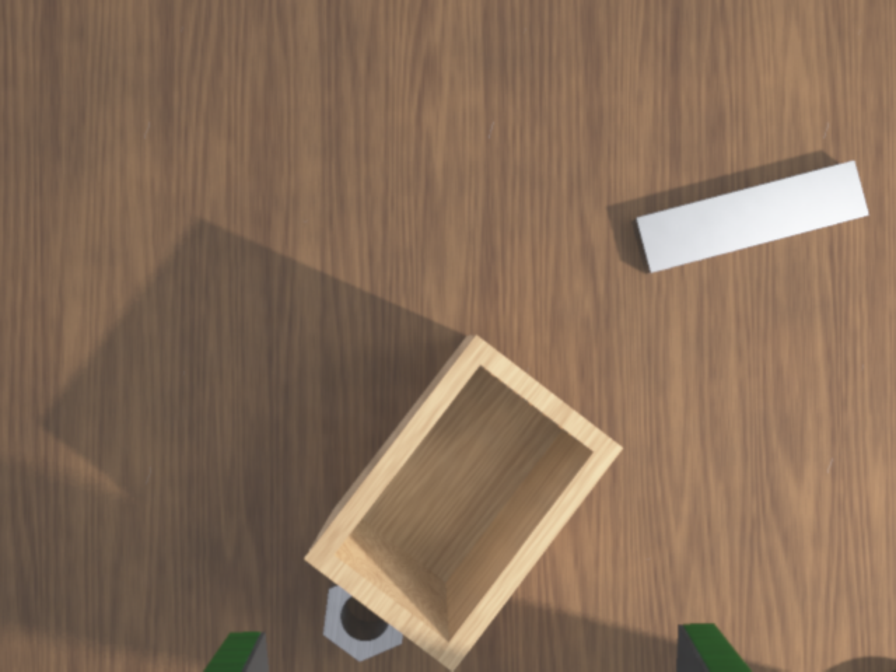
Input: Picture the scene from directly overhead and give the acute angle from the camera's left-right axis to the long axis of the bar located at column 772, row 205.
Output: around 15°
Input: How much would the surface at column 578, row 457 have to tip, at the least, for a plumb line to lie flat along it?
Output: around 0°
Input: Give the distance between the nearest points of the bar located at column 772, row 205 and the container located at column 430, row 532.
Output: around 0.084 m
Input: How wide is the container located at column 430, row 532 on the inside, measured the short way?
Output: around 0.059 m
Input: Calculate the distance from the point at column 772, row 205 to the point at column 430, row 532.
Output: around 0.244 m
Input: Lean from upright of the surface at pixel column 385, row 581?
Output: around 0°
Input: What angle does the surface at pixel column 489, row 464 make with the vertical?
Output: around 90°
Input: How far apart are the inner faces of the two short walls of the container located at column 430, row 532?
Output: around 0.098 m
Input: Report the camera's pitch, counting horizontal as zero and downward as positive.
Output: around 89°
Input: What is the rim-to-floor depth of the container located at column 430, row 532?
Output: around 0.060 m
